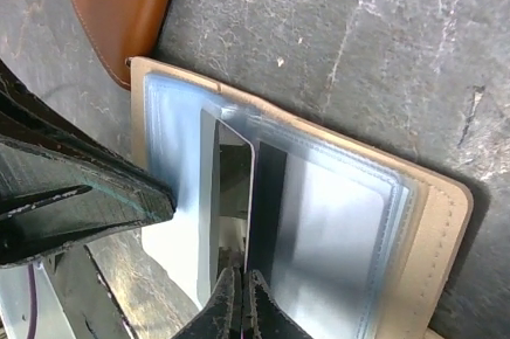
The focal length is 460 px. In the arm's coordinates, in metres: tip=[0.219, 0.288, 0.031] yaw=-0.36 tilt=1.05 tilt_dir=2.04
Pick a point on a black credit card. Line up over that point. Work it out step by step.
Black credit card: pixel (269, 194)
Where the gripper would land: (279, 268)
Gap right in the picture: about -0.004 m
Gap up in the picture: about 0.025 m
Picture right, in the arm's axes = (cos(yaw), sin(yaw)) = (cos(-0.36), sin(-0.36)) = (0.936, -0.352)
Picture up, in the arm's axes = (-sin(yaw), cos(yaw)) = (0.352, 0.936)
Move = gap right * picture right + gap up * picture up = -0.004 * (0.936, -0.352) + 0.025 * (0.352, 0.936) = (0.005, 0.025) m
Goal = tip + move = (0.219, 0.288) + (0.005, 0.025) = (0.224, 0.313) m
Length of the move = sqrt(0.005^2 + 0.025^2) = 0.025 m
Lined up already (within 0.02 m)? 0.025 >= 0.02, so no
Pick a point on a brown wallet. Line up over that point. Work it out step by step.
Brown wallet: pixel (123, 1)
Where the gripper would land: (279, 268)
Gap right in the picture: about -0.087 m
Gap up in the picture: about 0.098 m
Picture right, in the arm's axes = (cos(yaw), sin(yaw)) = (cos(-0.36), sin(-0.36)) = (0.936, -0.352)
Picture up, in the arm's axes = (-sin(yaw), cos(yaw)) = (0.352, 0.936)
Move = gap right * picture right + gap up * picture up = -0.087 * (0.936, -0.352) + 0.098 * (0.352, 0.936) = (-0.047, 0.122) m
Goal = tip + move = (0.219, 0.288) + (-0.047, 0.122) = (0.172, 0.410) m
Length of the move = sqrt((-0.047)^2 + 0.122^2) = 0.131 m
Lined up already (within 0.02 m)? 0.131 >= 0.02, so no
